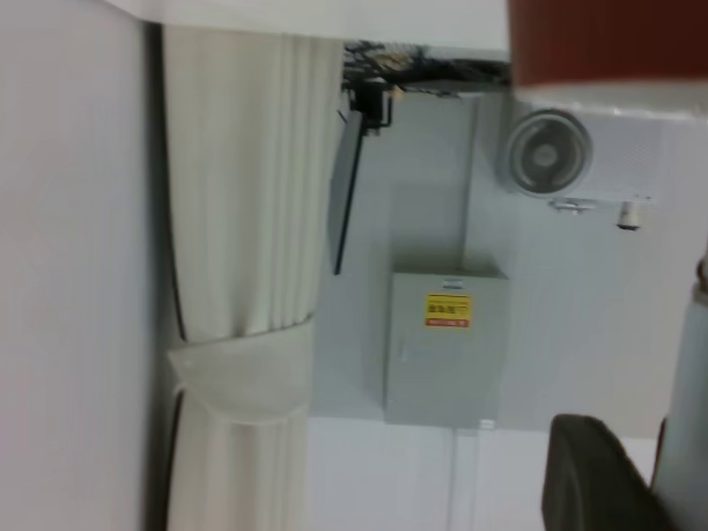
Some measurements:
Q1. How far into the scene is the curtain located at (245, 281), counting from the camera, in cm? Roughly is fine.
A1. around 73 cm

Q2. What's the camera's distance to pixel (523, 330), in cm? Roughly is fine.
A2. around 314 cm

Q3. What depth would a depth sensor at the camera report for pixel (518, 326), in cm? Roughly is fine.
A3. around 314 cm

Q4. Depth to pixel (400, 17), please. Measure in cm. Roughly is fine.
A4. around 54 cm

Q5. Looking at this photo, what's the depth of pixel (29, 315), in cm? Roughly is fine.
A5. around 49 cm

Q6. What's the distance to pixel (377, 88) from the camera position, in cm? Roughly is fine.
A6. around 197 cm

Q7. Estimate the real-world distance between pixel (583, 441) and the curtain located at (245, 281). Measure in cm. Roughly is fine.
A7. around 64 cm

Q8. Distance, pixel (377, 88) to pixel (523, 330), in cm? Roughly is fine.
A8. around 156 cm

